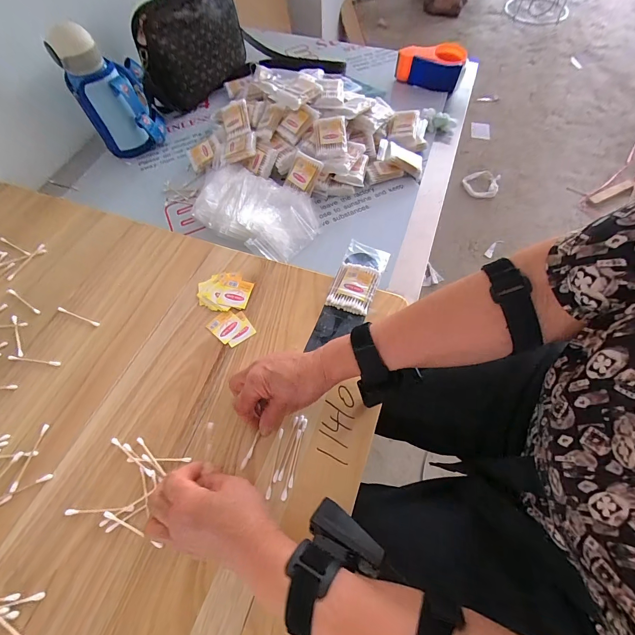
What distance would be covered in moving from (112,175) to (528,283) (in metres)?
0.793

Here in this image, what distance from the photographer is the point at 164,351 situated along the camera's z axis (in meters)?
0.439

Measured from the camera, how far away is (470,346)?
0.278m

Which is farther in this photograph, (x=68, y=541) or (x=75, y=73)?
(x=75, y=73)

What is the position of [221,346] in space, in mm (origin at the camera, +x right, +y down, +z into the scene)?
(-130, 39, 433)

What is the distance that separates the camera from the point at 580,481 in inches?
8.06

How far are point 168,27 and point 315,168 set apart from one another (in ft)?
1.456

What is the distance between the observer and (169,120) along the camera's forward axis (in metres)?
0.752

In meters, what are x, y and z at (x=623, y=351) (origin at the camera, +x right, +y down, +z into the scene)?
(0.179, 0.020, 0.187)

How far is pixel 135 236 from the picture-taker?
0.522m

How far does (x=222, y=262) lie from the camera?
1.631 ft

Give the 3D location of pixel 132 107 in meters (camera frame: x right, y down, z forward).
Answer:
(-0.357, -0.403, 0.619)

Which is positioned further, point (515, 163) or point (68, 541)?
point (515, 163)

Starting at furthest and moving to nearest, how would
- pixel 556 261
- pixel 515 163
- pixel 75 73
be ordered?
pixel 515 163 → pixel 75 73 → pixel 556 261

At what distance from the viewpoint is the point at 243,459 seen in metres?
0.361

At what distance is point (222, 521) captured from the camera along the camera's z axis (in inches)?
10.57

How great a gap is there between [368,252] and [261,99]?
1.449ft

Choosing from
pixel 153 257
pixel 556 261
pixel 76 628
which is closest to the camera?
pixel 556 261

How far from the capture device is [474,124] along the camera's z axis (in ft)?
4.731

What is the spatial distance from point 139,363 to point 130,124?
51.0 cm

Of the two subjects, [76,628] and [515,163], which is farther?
[515,163]

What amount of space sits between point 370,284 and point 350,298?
0.124 ft

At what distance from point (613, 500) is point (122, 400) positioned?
47.2cm
